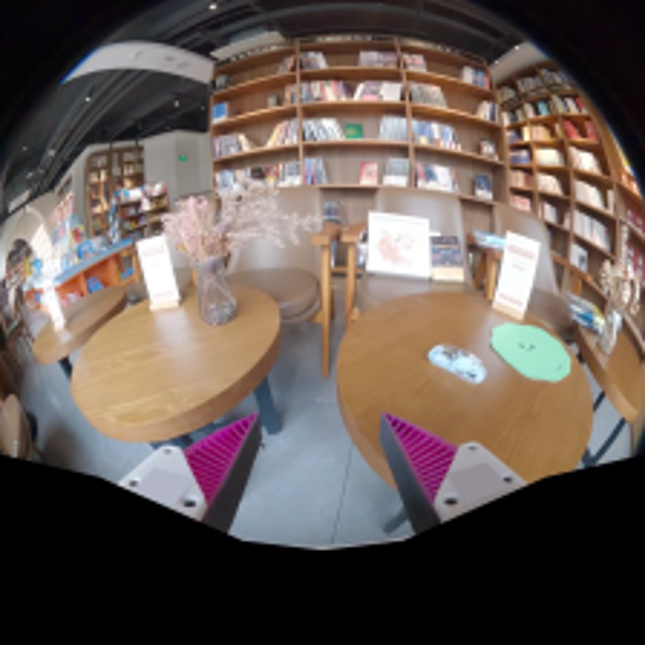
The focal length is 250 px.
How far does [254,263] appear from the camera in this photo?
123.5 centimetres

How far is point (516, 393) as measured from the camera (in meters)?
0.327

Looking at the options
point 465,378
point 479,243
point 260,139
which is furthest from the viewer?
point 260,139

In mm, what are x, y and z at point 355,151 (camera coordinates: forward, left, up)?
(1852, -291, 1512)

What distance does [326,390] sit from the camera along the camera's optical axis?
1091mm

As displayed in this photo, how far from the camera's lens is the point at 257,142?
1.890m

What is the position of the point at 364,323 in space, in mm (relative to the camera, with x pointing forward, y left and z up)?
(543, -90, -5)

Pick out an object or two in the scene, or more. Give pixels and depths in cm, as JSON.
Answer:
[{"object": "green round mat", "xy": [531, 352], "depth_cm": 40.9}, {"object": "upright sign card", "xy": [398, 246], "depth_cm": 107.0}, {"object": "grey floor", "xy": [312, 476], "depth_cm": 73.0}]

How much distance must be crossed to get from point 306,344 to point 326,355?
0.966ft

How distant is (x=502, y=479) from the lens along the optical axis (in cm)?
6.2

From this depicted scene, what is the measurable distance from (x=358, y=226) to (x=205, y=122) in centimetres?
703.3

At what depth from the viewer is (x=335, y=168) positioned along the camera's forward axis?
197.2 centimetres

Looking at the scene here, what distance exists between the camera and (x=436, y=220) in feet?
3.493

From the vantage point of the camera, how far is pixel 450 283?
1002 mm

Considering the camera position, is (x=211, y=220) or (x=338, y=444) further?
(x=338, y=444)

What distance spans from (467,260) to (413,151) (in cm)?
116.1

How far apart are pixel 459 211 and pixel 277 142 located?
157.5 cm

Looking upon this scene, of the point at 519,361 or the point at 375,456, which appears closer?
the point at 375,456
